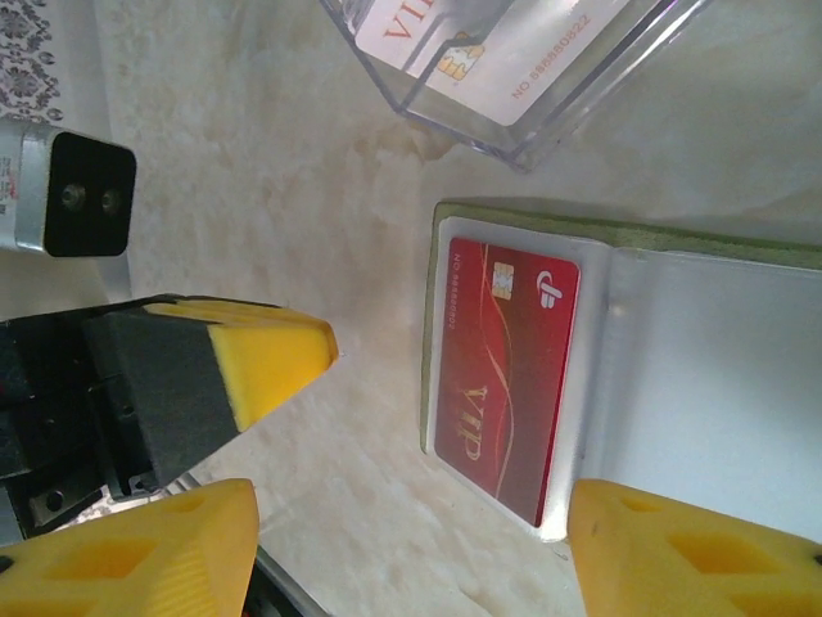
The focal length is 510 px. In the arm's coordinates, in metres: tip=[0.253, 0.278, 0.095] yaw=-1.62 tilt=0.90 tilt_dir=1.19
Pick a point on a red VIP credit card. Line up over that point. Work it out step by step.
Red VIP credit card: at (509, 298)
Where the gripper would land: (615, 408)
Error right in the picture ≈ -0.034 m
Error up in the picture ≈ 0.026 m
Picture right, in the arm's axes = (cos(yaw), sin(yaw)) = (cos(-1.62), sin(-1.62)) = (-0.049, -0.999)
Picture up, in the arm's axes = (-sin(yaw), cos(yaw)) = (0.999, -0.049)
Move = error right × picture right + error up × picture up = -0.034 × (-0.049, -0.999) + 0.026 × (0.999, -0.049) = (0.028, 0.033) m
Goal = tip + move = (0.253, 0.278) + (0.028, 0.033) = (0.281, 0.311) m
Length of the move = √(0.028² + 0.033²) = 0.043 m
Already lined up (within 0.02 m)? 0.043 ≥ 0.02, so no
